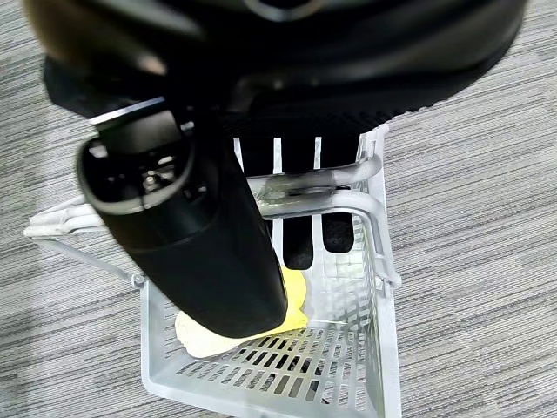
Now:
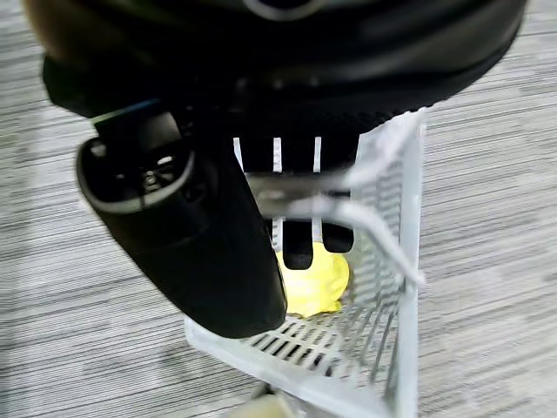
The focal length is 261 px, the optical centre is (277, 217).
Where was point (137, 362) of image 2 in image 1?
hidden
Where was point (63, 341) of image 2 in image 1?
[76, 360]
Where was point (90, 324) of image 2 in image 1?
[101, 341]
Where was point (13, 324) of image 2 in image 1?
[27, 345]
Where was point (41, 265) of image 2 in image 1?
[52, 285]
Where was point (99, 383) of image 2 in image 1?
[112, 401]
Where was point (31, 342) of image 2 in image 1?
[45, 362]
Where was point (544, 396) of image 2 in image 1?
out of view
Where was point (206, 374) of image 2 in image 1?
hidden
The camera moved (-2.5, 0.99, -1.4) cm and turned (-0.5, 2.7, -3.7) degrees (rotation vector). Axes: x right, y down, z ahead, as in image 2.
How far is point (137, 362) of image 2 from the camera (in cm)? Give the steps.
Match in image 1: hidden, so can't triangulate
Estimated depth ≈ 56.9 cm
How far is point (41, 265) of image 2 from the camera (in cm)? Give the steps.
Match in image 1: (52, 285)
Lens distortion: small
Without the rotation = (52, 285) rotated by (0.5, -2.7, 3.7) degrees = (26, 270)
Shift in x = 26 - 41 = -15 px
Pixels from centre = 26 - 277 = -251 px
Depth = (focal length * move right - pixels from centre * move ahead) / shift = (261 * (-2.5) - (-251) * (-1.4)) / (-15) = (-652.5 - 351.4) / (-15) = -1003.9 / (-15) = 66.9 cm
